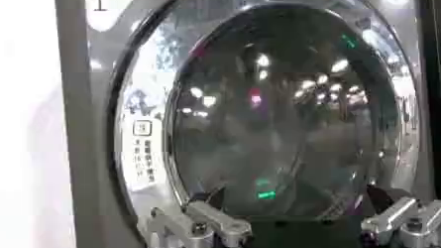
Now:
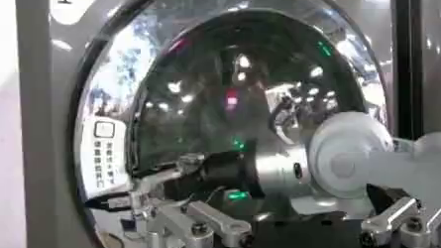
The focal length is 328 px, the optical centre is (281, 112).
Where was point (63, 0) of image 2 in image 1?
[99, 8]
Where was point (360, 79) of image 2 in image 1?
[386, 68]
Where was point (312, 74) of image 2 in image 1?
[335, 69]
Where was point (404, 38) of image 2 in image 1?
[429, 24]
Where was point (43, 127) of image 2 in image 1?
[85, 130]
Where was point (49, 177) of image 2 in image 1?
[92, 177]
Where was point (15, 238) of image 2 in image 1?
[60, 245]
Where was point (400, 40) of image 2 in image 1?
[425, 26]
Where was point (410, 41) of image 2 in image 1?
[436, 26]
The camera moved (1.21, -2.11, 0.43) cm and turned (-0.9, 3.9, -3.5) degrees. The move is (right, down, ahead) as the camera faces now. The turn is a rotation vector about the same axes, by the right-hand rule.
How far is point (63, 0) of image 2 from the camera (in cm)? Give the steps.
In image 1: (99, 8)
Lens distortion: small
Without the rotation = (99, 8) rotated by (0.9, -3.9, 3.5) degrees = (75, -14)
Parallax in y = -14 - 0 = -14 px
Pixels from centre = -14 - 112 = -126 px
Depth = (focal length * move down - pixels from centre * move ahead) / parallax = (328 * (-2.11) - (-126) * 0.43) / (-14) = (-692.08 - (-54.18)) / (-14) = -637.9 / (-14) = 45.6 cm
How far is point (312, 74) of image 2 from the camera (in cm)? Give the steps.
In image 1: (335, 69)
Lens distortion: small
Without the rotation = (335, 69) rotated by (0.9, -3.9, 3.5) degrees = (315, 67)
Parallax in y = 67 - 74 = -7 px, too small to triangulate
Depth by eye ~ 64.7 cm
